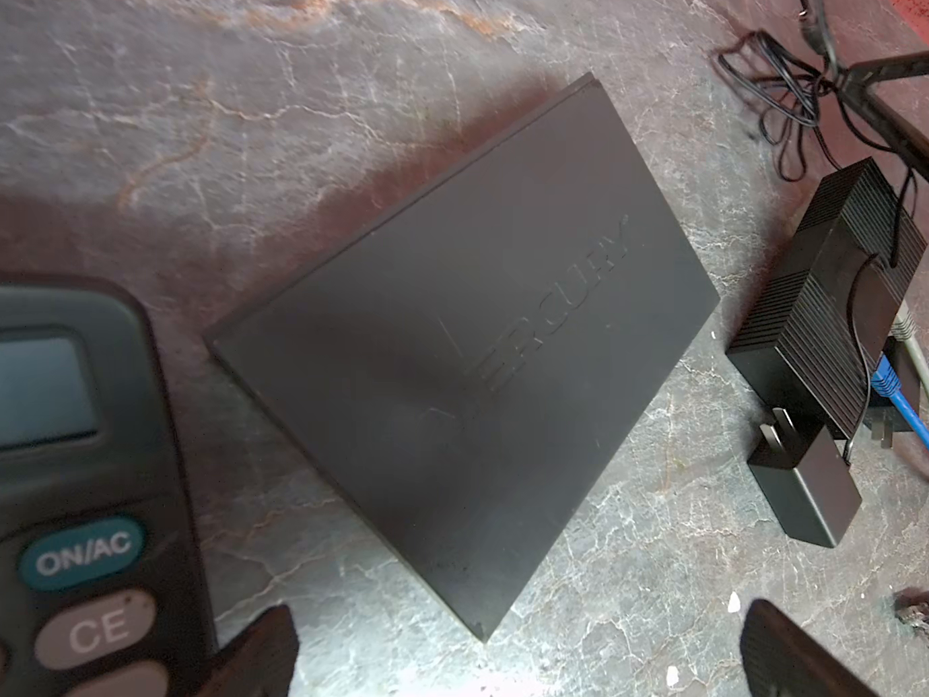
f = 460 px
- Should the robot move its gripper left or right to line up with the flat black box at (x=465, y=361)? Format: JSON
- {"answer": "left"}
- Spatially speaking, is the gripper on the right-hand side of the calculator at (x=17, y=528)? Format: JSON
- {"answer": true}
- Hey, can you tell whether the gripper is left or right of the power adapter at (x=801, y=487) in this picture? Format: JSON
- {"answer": "left"}
